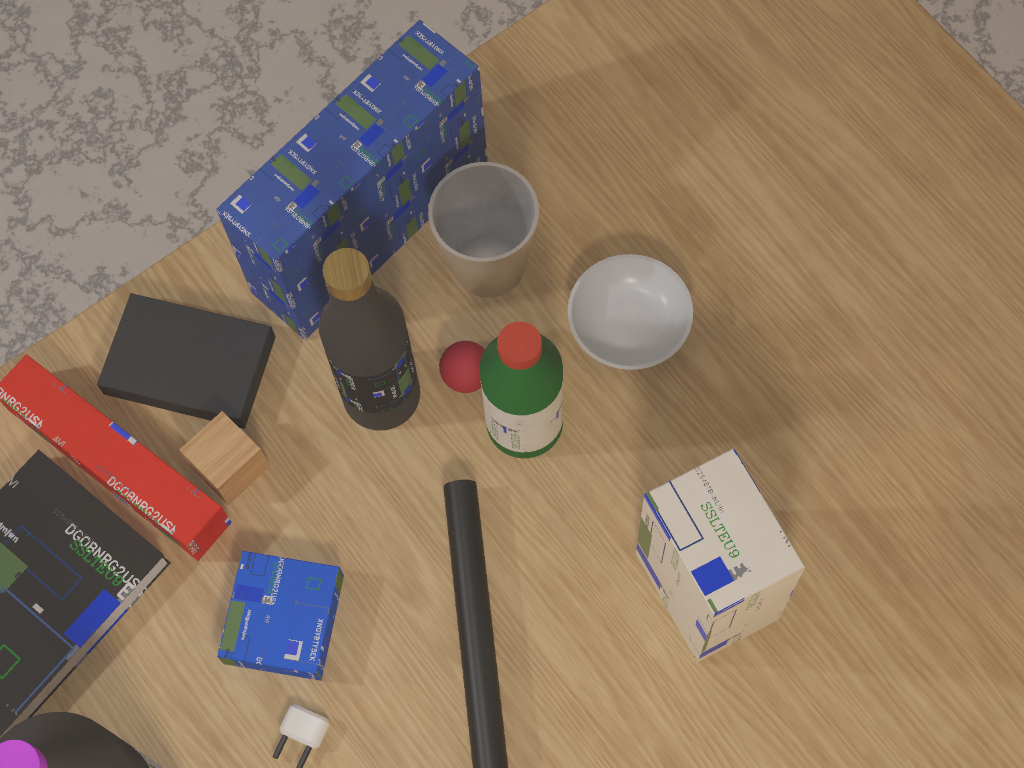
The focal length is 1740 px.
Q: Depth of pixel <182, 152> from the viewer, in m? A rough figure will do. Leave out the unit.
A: 2.1
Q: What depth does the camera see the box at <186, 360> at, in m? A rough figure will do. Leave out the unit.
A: 1.3
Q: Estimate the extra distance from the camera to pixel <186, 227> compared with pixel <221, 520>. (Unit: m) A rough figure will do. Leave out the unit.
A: 0.8
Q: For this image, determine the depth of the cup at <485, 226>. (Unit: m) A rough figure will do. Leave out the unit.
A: 1.4
